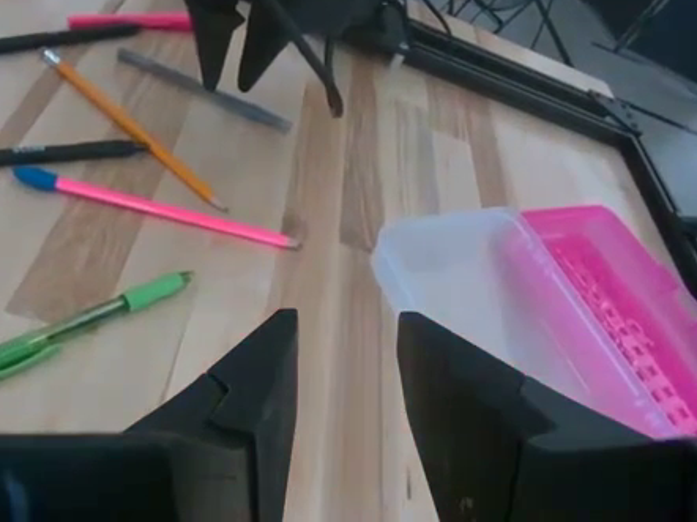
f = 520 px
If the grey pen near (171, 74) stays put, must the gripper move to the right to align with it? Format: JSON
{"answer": false}
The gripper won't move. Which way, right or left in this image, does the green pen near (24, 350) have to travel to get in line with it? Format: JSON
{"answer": "right"}
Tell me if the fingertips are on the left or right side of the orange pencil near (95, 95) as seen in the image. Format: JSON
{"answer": "right"}
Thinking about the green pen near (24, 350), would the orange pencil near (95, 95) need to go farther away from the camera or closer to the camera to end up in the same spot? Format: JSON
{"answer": "closer"}
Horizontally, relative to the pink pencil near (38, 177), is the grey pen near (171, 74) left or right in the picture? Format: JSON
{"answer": "right"}
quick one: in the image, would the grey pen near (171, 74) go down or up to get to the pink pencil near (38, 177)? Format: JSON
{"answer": "down"}
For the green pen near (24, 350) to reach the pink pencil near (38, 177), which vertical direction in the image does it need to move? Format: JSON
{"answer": "up"}
